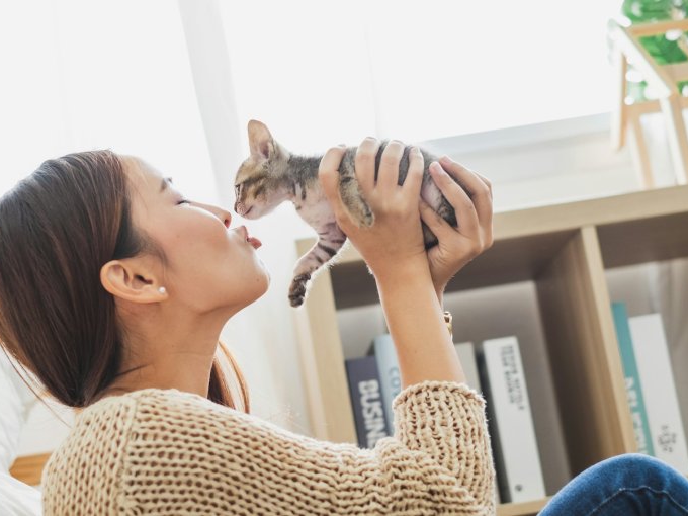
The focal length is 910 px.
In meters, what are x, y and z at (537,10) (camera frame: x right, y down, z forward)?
(0.40, -0.51, 1.88)

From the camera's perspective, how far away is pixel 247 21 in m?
1.67

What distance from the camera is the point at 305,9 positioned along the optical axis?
1673 millimetres

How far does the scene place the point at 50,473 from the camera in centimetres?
76

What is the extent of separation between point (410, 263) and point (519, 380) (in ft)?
2.05

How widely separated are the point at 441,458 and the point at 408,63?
116 cm

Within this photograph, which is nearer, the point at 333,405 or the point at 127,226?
the point at 127,226

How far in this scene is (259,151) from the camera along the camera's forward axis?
102cm

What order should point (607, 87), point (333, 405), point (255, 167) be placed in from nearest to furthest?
point (255, 167) < point (333, 405) < point (607, 87)

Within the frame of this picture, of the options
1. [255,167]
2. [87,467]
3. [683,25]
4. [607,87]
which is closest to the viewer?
[87,467]

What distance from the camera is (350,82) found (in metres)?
1.64

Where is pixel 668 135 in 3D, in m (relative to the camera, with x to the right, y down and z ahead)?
(0.57, -0.22, 1.61)

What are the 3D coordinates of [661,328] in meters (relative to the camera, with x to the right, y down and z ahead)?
(0.52, 0.12, 1.49)

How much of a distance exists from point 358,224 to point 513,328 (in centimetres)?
98

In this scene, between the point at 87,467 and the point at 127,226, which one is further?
the point at 127,226

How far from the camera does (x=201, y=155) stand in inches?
62.7

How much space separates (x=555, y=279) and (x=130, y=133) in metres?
0.78

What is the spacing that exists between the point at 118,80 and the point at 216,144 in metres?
0.21

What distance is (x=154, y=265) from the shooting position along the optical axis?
0.86 m

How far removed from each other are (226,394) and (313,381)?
1.07 ft

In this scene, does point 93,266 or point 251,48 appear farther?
point 251,48

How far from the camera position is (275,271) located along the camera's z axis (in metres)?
1.57

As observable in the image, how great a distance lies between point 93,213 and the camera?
86 centimetres
